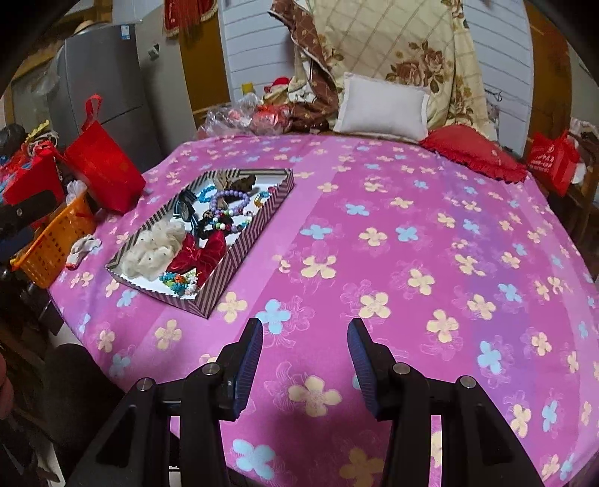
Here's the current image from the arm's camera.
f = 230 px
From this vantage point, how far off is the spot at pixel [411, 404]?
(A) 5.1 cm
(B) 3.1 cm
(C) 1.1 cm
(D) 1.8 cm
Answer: (A) 5.1 cm
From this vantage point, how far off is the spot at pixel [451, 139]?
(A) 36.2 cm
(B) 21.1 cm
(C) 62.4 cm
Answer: (C) 62.4 cm
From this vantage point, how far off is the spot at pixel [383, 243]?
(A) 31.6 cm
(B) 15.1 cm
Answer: (A) 31.6 cm
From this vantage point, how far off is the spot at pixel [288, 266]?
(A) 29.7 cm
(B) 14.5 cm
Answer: (A) 29.7 cm
